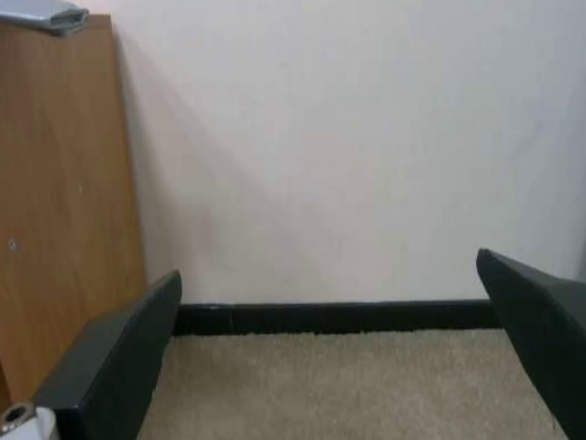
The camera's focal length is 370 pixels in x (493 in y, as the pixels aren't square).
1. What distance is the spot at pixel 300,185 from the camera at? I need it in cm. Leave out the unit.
64.7
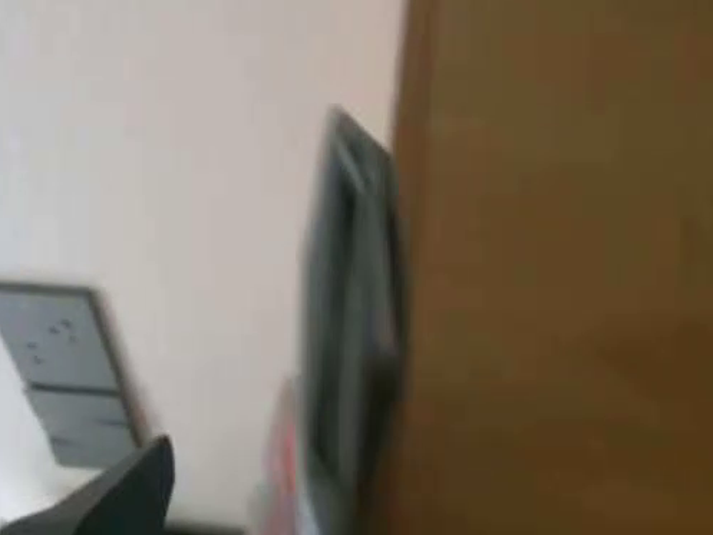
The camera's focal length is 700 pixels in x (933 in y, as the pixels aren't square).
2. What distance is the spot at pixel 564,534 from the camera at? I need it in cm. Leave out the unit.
17.9
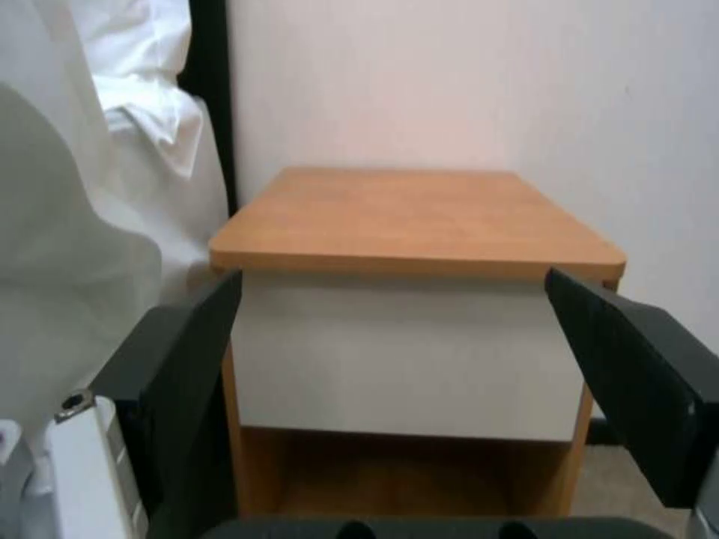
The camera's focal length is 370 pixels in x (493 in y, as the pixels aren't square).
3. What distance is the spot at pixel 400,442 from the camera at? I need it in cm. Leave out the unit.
68.2
